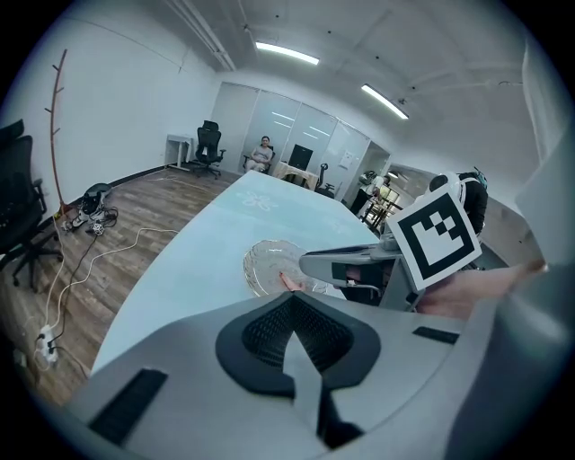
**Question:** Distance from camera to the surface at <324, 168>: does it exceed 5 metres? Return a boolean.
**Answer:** false

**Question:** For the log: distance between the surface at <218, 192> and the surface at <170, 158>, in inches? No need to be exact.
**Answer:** Around 62 inches.

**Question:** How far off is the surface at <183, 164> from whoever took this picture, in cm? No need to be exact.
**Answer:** Around 239 centimetres.

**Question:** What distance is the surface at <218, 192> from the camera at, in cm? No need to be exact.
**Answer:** Close to 206 centimetres.

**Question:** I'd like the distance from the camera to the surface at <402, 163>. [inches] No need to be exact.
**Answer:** The surface at <402, 163> sits about 114 inches away.

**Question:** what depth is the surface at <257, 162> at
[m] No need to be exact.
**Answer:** Depth: 2.64 metres.

